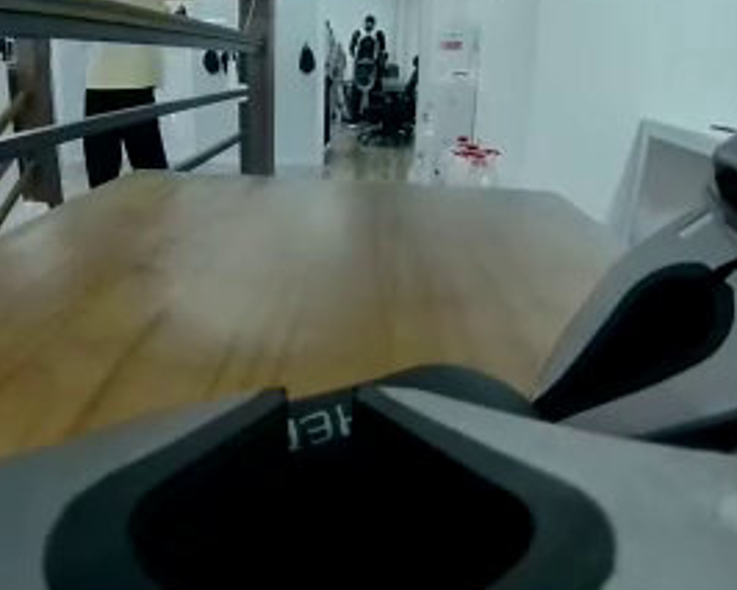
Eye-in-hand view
Question: need distance the spot at pixel (x=610, y=112) to the spot at pixel (x=430, y=283)
Measure in mm.
Answer: Around 1345 millimeters.

Question: In this picture, how far from the camera is the spot at pixel (x=483, y=222) in mm?
Answer: It's roughly 421 millimeters from the lens.

Question: How distant is the spot at pixel (x=361, y=48) from the spot at pixel (x=627, y=81) in mm?
Answer: Estimated: 3579 millimeters.

Question: How far is the spot at pixel (x=361, y=48) from me, looking through this camera in mm?
Answer: The camera is 3962 millimeters from the spot at pixel (x=361, y=48).

